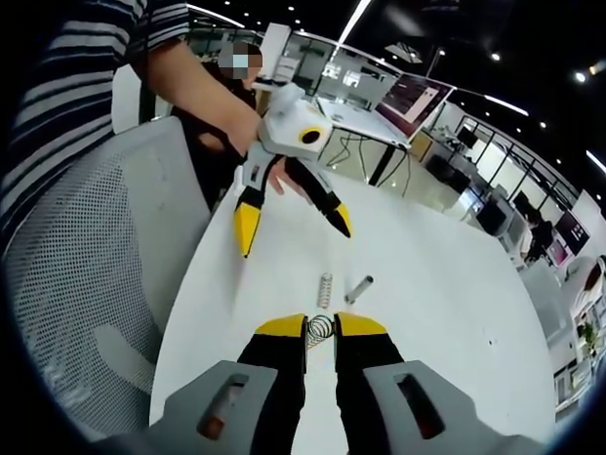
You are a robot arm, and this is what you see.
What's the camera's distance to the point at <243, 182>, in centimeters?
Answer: Approx. 20.2 centimeters.
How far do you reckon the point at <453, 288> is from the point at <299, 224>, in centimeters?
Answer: Approx. 36.9 centimeters.
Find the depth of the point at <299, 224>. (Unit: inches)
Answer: Approx. 14.4 inches.
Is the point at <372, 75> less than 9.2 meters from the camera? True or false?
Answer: True.
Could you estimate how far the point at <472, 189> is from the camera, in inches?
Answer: Approx. 149.9 inches.
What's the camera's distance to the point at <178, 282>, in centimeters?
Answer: Approx. 23.5 centimeters.
